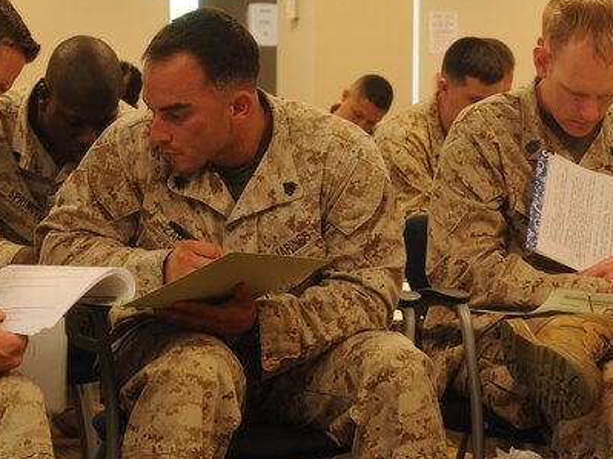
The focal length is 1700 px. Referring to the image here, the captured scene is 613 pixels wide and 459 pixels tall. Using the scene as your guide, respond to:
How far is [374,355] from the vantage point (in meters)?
3.16

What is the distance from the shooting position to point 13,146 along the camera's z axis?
178 inches

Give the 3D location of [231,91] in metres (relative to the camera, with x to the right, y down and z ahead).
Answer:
(-0.14, -0.27, 3.29)

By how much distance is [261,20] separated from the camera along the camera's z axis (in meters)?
13.5

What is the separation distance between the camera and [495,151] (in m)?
3.69

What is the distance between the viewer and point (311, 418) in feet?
10.6

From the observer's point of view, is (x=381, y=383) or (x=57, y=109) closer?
(x=381, y=383)

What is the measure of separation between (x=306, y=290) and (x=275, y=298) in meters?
0.09

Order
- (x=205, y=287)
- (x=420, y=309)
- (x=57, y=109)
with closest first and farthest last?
1. (x=205, y=287)
2. (x=420, y=309)
3. (x=57, y=109)

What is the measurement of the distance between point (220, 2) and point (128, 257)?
10.9 m

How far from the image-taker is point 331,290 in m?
3.29

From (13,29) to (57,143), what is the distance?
1357 millimetres

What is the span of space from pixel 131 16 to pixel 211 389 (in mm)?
10713

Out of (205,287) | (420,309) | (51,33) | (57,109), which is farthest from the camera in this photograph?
(51,33)

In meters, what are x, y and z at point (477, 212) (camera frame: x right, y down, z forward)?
(0.37, -0.04, 3.65)

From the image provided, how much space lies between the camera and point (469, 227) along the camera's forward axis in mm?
3651

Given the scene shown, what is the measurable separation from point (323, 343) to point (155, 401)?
1.26 feet

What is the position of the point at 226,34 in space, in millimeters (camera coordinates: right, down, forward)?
(-154, -376, 3279)

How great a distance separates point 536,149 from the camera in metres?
3.73

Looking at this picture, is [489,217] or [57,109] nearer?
[489,217]

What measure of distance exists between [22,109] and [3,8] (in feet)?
4.81

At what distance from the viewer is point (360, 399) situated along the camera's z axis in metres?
3.13
